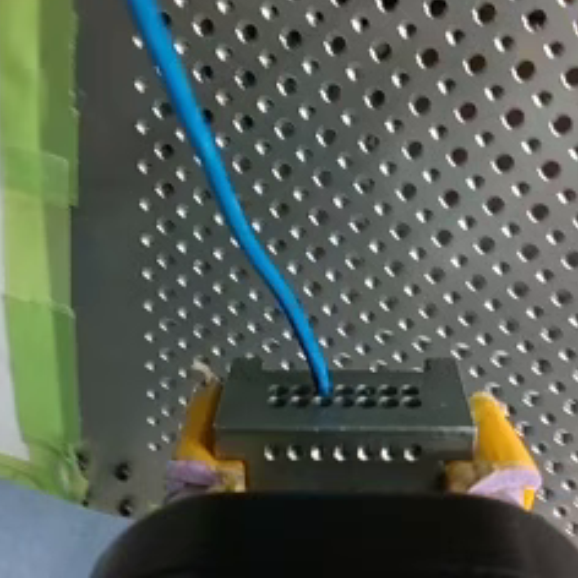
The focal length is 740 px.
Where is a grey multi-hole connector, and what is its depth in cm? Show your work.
Location: (366, 439)
Edge pixels: (216, 427), (471, 424)
Apparent size = √((471 - 216)² + (427 - 424)²) = 255 px
True size ≈ 4.2 cm
Depth = focal length × true size / apparent size = 740 × 4.2 / 255 = 12.2 cm
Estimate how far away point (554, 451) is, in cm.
38.6
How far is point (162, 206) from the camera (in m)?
0.371
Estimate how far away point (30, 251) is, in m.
0.403
